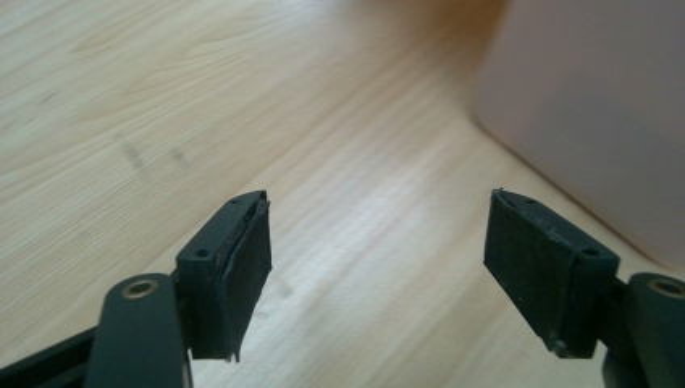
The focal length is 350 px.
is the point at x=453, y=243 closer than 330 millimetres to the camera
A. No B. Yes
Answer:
B. Yes
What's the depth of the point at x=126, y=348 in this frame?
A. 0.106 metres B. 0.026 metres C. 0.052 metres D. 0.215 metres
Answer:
C. 0.052 metres
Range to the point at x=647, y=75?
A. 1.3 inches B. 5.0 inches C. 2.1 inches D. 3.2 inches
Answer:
B. 5.0 inches
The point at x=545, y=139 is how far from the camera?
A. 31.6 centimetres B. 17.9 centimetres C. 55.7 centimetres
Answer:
B. 17.9 centimetres
